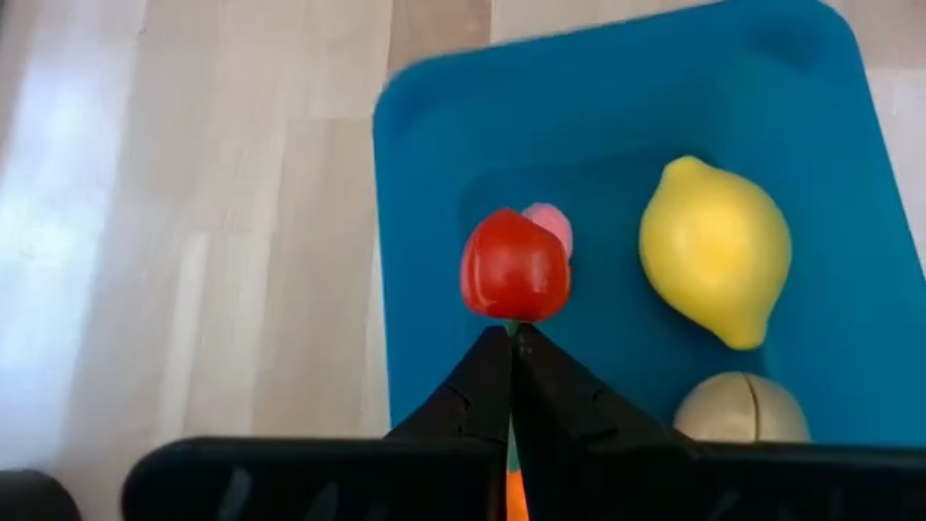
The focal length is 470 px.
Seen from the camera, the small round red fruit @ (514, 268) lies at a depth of 0.096 meters.
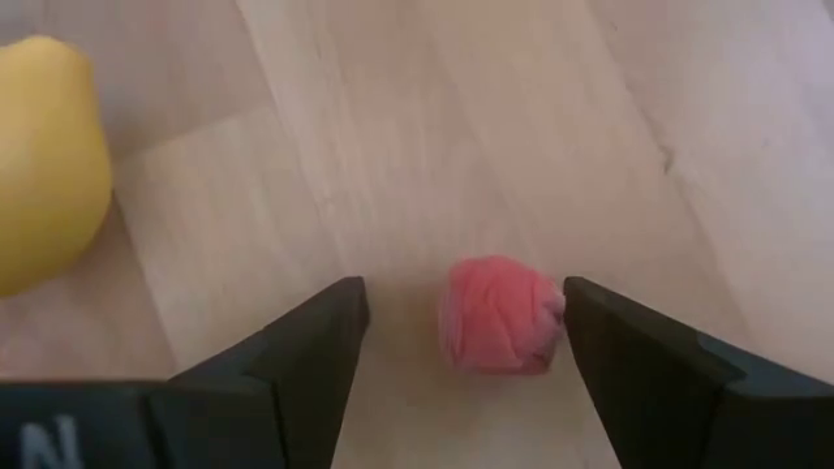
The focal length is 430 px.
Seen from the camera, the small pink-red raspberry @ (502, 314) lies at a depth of 0.097 meters.
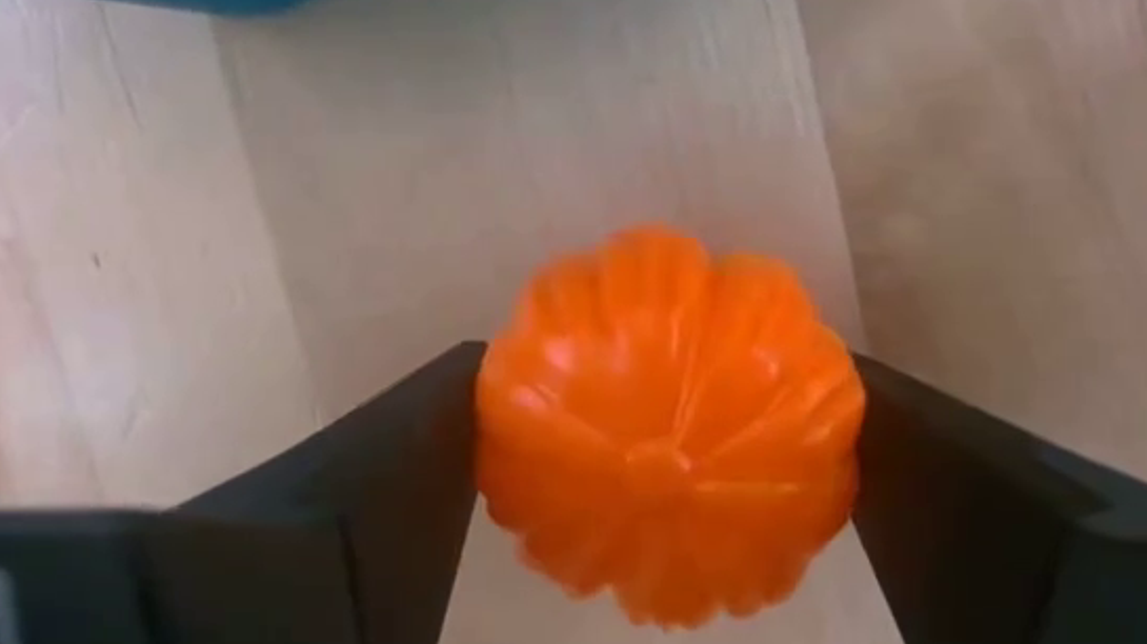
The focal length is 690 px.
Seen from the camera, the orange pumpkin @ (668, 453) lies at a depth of 0.080 meters.
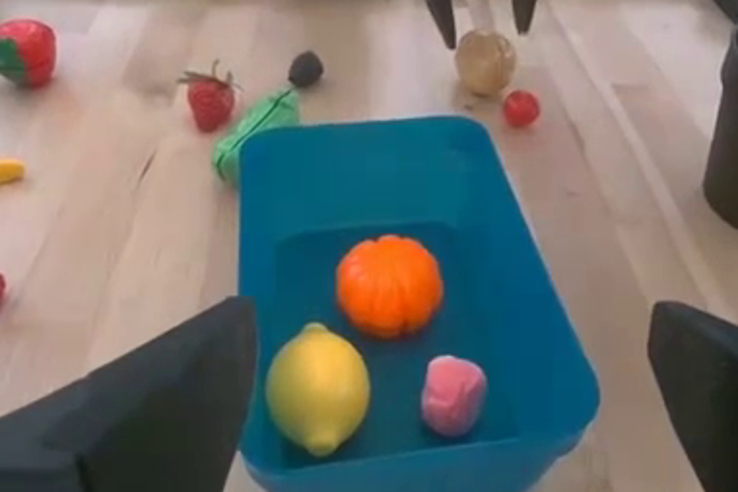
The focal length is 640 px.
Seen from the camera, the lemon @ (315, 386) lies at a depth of 0.252 meters.
